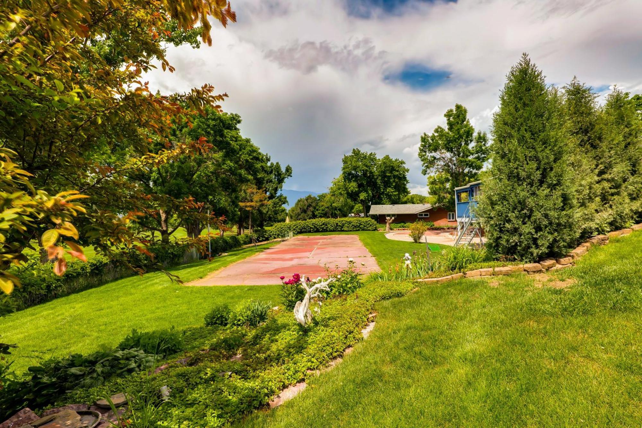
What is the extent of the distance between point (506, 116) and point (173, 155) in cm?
930

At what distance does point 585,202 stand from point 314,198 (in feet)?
167

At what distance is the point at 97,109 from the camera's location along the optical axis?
2.29 meters

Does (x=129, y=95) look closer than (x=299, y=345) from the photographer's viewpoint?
Yes

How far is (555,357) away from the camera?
329 centimetres

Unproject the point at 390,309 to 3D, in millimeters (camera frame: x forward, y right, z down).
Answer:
(5836, 1627, 2240)

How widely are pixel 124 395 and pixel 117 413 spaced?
15.2 inches

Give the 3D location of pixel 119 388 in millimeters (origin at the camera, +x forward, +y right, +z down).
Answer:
(3373, -2726, 2363)

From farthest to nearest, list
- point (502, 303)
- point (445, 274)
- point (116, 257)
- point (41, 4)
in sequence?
point (445, 274) → point (502, 303) → point (116, 257) → point (41, 4)

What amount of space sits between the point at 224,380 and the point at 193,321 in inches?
146

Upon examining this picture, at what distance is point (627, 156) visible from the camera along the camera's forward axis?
32.8ft

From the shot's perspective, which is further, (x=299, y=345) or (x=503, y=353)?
(x=299, y=345)

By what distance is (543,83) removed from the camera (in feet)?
24.5

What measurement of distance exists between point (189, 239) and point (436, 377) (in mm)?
3573

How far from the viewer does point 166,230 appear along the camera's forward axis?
1772cm

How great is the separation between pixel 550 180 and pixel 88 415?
10665 mm

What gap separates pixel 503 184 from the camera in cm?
766

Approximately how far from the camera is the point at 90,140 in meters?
2.37

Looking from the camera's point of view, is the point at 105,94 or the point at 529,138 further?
the point at 529,138

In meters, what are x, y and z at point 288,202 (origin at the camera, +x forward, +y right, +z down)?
(49.12, -6.42, -2.34)

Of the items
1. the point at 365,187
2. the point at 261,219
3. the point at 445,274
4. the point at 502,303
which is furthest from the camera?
the point at 365,187

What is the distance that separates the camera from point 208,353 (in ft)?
14.7

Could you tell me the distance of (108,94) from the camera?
7.73ft
